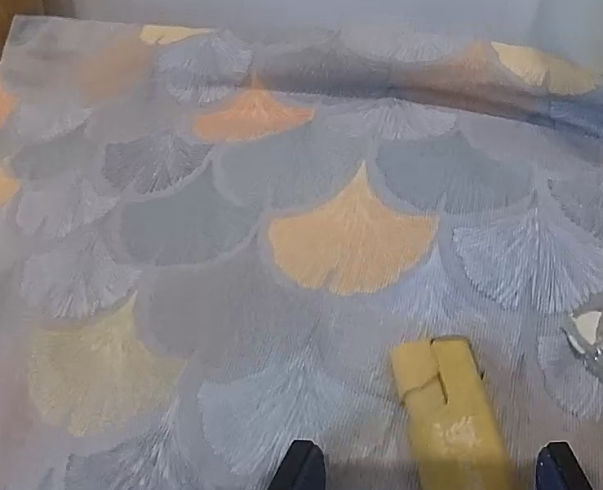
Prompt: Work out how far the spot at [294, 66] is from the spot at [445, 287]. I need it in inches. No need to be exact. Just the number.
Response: 5

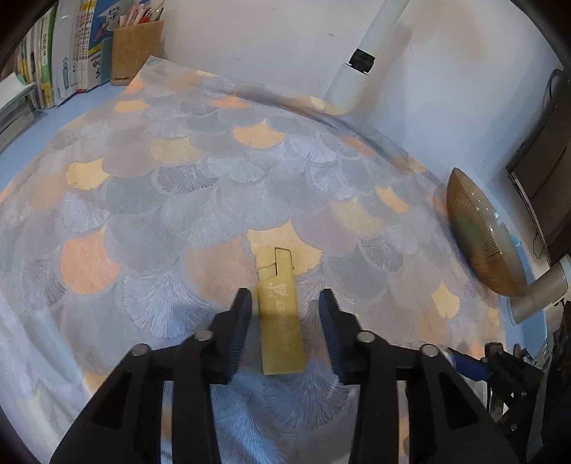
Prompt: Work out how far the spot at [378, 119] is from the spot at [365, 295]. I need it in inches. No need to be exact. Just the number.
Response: 13

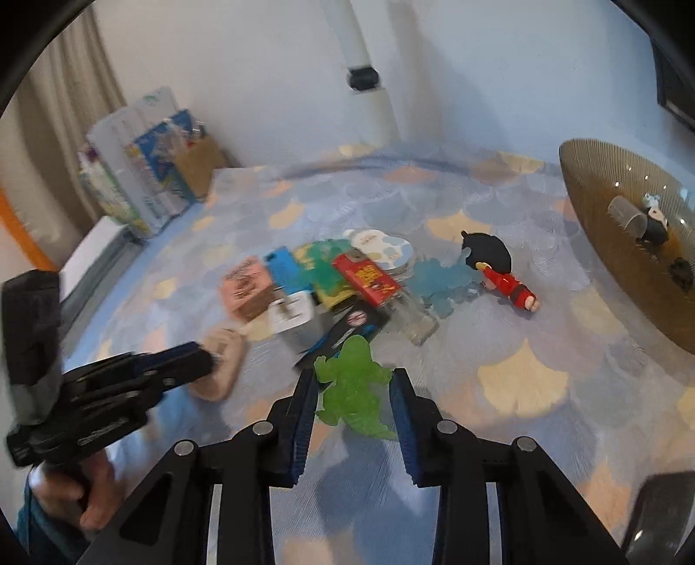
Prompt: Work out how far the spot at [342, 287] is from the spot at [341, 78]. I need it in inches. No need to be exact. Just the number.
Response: 13

